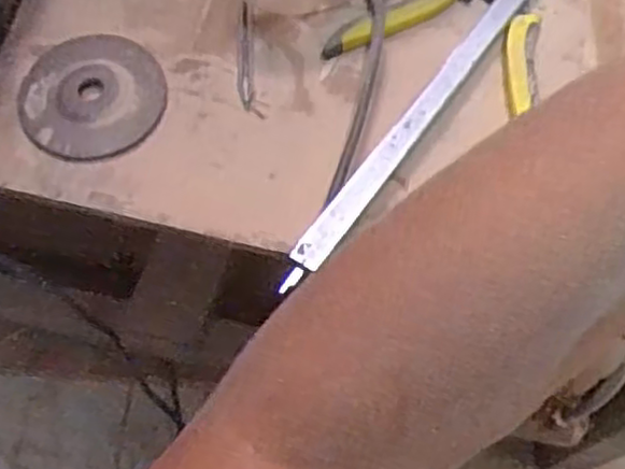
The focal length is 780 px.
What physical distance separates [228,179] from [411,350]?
10.64 inches

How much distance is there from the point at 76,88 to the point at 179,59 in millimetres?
65

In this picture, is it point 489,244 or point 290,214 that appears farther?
point 290,214

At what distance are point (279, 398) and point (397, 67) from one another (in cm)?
30.7

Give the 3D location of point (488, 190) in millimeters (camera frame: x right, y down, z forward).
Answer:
(47, -11, 206)

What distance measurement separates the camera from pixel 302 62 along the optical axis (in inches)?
19.30

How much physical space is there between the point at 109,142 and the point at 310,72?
0.130 m

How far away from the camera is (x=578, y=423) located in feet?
1.632

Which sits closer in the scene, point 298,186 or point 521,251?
point 521,251

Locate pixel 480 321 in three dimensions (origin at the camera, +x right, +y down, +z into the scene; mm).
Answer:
(45, 23, 208)

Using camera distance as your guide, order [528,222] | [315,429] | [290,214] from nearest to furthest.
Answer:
[528,222] → [315,429] → [290,214]

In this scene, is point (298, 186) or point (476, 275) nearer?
point (476, 275)

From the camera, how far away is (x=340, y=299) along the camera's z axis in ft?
0.729

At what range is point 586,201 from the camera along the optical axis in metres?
0.198

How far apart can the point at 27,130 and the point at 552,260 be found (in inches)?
13.85

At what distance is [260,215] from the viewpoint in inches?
17.92

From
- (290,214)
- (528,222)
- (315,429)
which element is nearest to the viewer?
(528,222)

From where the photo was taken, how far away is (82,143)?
467mm

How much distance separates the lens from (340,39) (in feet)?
1.611

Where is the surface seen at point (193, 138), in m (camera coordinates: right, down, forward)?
(-0.071, -0.058, 0.468)

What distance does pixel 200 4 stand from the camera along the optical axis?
1.673 ft

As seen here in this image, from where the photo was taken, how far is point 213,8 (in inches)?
20.08

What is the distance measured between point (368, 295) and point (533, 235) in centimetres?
4.8
